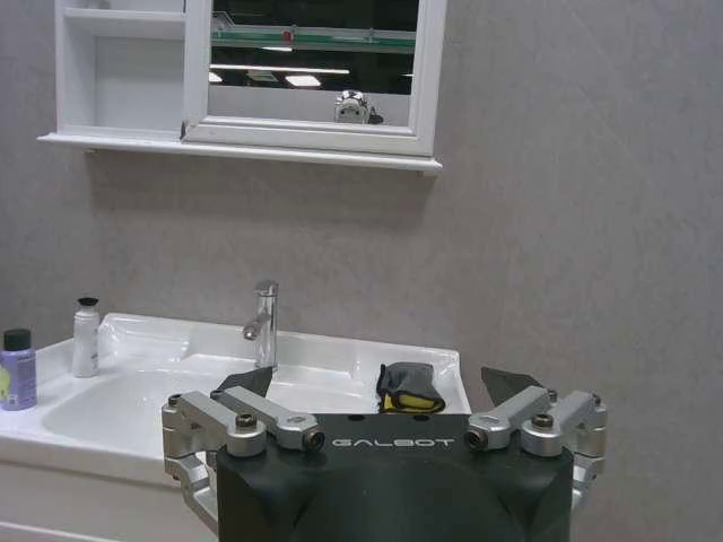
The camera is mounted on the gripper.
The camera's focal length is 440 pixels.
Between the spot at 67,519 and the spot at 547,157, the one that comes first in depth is the spot at 67,519.
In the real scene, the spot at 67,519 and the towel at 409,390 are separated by 53.6 cm, point to point.
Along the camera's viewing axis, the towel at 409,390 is 79.0 cm out.
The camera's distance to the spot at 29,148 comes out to 100.8 cm.
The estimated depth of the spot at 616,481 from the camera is 96.3 cm.
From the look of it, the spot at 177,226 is 99.1 cm from the camera.
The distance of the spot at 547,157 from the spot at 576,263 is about 22.7 cm.
